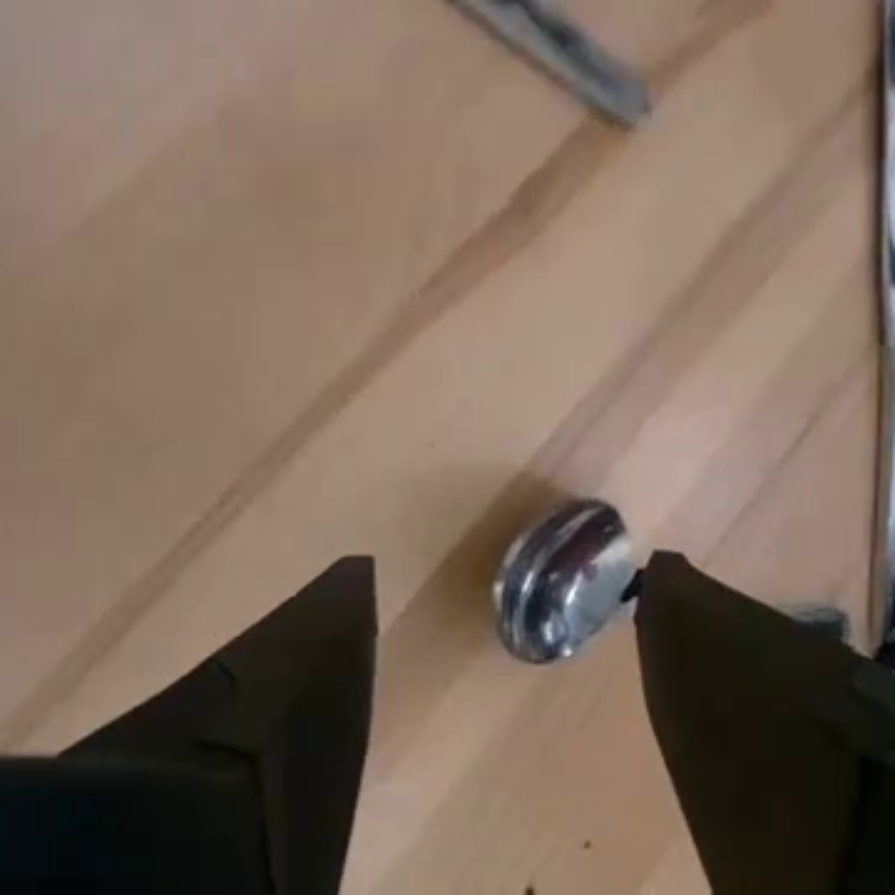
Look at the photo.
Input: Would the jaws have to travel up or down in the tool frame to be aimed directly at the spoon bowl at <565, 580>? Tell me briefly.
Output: It's down.
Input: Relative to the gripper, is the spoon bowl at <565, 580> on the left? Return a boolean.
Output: False
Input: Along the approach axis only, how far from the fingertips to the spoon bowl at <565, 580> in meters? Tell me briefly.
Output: Around 0.055m to go.
